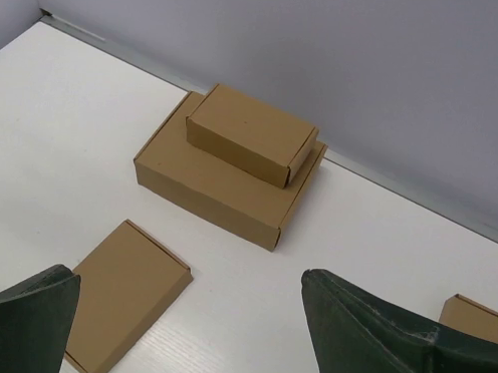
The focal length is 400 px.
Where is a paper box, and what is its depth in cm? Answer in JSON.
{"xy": [264, 140], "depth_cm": 58.3}
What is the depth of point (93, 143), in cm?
73.5
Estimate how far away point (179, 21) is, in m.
0.726
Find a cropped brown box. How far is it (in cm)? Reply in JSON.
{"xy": [465, 315], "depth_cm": 53.4}
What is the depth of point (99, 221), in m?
0.654
